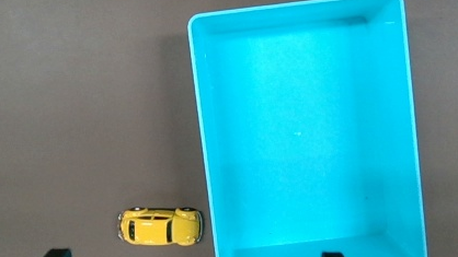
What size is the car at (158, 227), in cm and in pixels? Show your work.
Real span: about 11.3 cm
Edge pixels: (118, 227), (203, 227)
Span in pixels = 203 - 118 = 85 px
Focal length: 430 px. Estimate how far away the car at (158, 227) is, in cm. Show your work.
Depth = focal length * real span / span in pixels = 430 * 11.3 / 85 = 57.2 cm
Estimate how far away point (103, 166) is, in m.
0.580
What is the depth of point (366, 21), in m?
0.549
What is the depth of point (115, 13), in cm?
56.8
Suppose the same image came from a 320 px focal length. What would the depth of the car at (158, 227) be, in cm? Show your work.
Depth = focal length * real span / span in pixels = 320 * 11.3 / 85 = 42.5 cm
